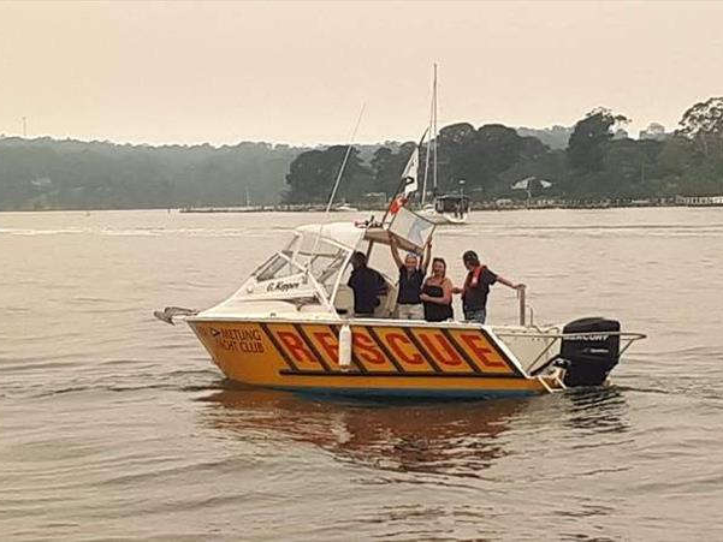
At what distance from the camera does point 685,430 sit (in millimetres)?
17627

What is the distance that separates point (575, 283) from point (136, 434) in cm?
2970

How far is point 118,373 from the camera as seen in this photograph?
81.7ft

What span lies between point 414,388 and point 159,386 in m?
5.90

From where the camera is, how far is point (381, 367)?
18.2 m

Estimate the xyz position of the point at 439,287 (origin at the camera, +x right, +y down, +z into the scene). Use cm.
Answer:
(101, 22, 1834)

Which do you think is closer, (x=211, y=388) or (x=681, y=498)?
(x=681, y=498)

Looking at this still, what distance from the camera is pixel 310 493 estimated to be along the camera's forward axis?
14.5m

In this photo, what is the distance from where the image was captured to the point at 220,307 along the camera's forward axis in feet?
64.5

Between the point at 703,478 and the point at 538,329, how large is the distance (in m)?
4.16

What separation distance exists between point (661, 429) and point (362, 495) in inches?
199

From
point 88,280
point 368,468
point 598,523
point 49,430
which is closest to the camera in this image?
point 598,523

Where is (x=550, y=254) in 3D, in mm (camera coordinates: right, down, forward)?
(8868, -791, 66308)

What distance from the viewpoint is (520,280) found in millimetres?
48878

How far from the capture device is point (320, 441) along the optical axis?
17.0m

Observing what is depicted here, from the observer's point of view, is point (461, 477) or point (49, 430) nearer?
point (461, 477)

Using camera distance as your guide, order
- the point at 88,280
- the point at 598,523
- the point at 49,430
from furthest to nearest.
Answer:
the point at 88,280, the point at 49,430, the point at 598,523

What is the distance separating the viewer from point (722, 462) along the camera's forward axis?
51.6 ft

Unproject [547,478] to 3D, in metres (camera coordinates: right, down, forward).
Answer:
(1.98, 2.21, 14.97)

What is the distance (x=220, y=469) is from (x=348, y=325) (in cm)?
293

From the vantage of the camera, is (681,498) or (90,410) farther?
(90,410)

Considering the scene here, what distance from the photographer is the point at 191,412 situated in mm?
19759

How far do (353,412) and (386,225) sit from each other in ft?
8.63
